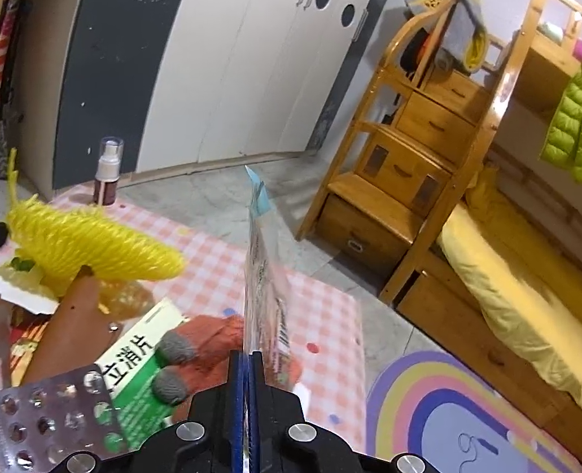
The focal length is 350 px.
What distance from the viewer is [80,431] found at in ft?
0.468

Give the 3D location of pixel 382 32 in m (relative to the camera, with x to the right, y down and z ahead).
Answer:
(0.758, -1.607, 2.335)

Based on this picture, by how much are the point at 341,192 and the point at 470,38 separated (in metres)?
1.449

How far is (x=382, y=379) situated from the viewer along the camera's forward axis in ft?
3.233

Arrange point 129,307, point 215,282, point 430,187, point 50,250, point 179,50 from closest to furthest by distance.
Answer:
point 50,250 < point 129,307 < point 215,282 < point 179,50 < point 430,187

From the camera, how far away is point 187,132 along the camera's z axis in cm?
144.1

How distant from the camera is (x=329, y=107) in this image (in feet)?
8.157

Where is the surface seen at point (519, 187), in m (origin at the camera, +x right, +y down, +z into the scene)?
(1.678, -0.401, 2.132)

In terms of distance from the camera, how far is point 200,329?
0.237 m

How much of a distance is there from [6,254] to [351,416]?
0.410m

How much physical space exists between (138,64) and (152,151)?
0.405 metres

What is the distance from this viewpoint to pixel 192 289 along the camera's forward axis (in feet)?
1.213

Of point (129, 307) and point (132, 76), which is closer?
point (129, 307)

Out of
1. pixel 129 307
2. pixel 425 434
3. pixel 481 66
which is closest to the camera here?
pixel 129 307

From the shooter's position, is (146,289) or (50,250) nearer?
(50,250)

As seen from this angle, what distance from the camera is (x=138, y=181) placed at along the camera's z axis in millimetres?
1360

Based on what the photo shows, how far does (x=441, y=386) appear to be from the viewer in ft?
3.476

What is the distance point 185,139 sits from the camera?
1460mm

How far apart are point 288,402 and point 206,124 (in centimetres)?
157.7

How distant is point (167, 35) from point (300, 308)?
109.6 cm

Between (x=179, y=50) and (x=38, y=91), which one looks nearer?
(x=38, y=91)

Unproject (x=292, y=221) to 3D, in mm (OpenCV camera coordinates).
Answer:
(6, -70, 1631)

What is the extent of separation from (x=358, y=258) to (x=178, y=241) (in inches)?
45.87
